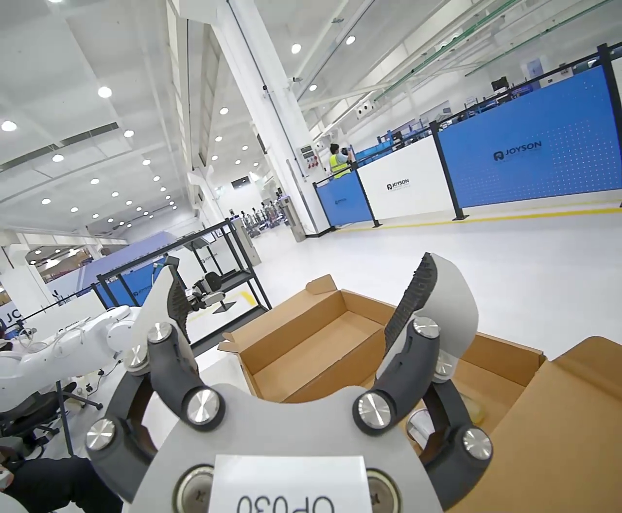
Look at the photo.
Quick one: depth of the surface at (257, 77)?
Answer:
roughly 358 cm
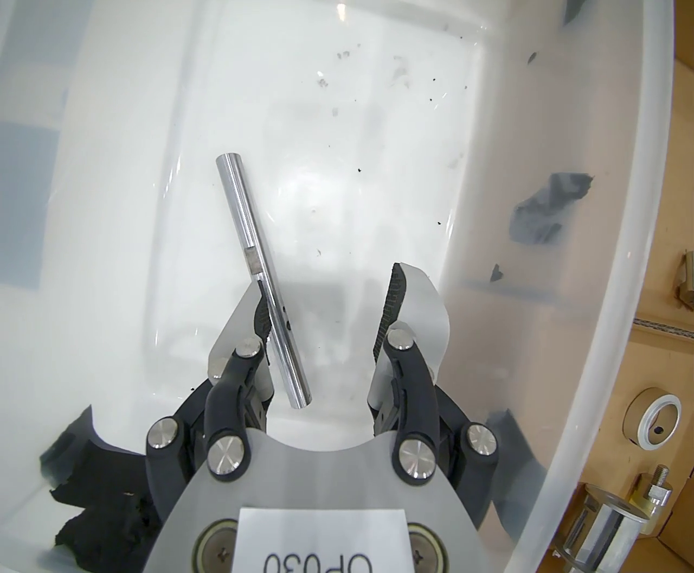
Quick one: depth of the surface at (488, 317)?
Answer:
roughly 12 cm
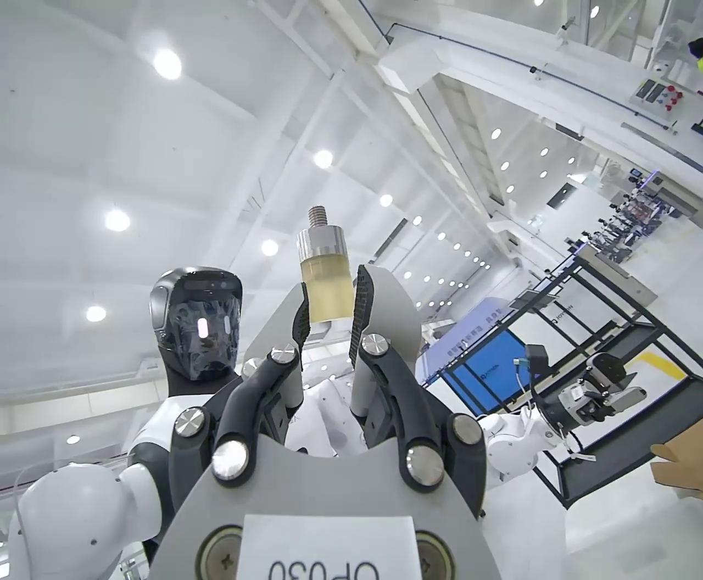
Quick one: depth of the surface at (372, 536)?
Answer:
roughly 5 cm
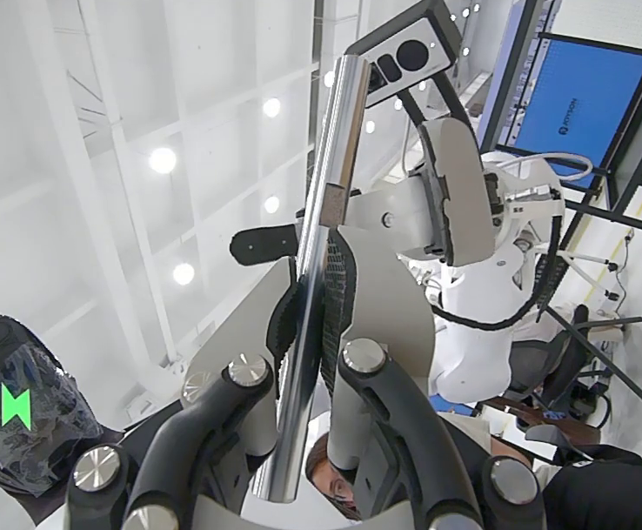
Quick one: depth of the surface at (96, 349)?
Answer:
roughly 385 cm
